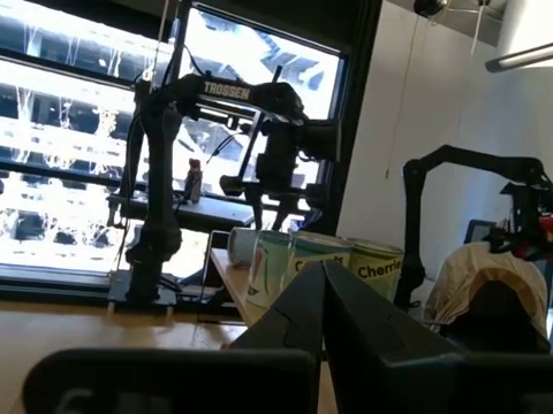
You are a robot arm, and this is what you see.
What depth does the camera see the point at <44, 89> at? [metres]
About 2.474 metres.
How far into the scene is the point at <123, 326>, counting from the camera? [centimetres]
About 65.4 centimetres.
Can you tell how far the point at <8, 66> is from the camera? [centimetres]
About 244.1 centimetres.
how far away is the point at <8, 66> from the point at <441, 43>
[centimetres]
About 293.9 centimetres.
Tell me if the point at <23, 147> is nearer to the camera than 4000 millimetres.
Yes.
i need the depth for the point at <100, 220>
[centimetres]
About 260.1 centimetres.
